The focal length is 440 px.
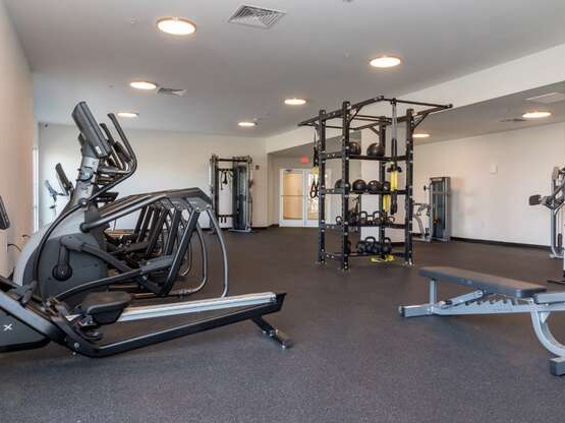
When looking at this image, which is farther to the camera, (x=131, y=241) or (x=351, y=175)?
(x=351, y=175)

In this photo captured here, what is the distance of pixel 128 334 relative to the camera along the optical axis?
2.71 m

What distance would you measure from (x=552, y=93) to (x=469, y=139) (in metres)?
3.76

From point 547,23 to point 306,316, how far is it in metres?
3.45

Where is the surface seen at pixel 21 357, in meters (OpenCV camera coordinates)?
(-1.34, 0.75, 2.26)

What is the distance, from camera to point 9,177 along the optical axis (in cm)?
392

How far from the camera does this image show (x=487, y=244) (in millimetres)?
8283

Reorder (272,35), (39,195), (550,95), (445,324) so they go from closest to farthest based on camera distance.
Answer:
(445,324) → (272,35) → (550,95) → (39,195)

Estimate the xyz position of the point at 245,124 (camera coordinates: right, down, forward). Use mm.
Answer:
(-796, -1891, 9503)

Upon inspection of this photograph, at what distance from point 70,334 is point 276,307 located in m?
1.08

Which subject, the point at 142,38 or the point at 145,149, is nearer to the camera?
the point at 142,38

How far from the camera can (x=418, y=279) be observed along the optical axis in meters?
4.61

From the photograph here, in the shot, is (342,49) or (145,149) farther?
(145,149)

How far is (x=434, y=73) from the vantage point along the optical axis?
5.55 meters

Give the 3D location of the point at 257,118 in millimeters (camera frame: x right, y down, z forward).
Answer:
(-512, -1872, 8791)

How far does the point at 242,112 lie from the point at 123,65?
10.0 feet

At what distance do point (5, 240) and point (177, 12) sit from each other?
252 centimetres

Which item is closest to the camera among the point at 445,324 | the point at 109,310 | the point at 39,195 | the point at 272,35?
the point at 109,310

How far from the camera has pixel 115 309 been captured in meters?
2.17

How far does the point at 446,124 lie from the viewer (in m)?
7.28

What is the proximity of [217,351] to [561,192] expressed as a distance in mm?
6129

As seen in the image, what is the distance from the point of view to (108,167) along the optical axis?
3.35 metres

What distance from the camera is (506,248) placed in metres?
7.63
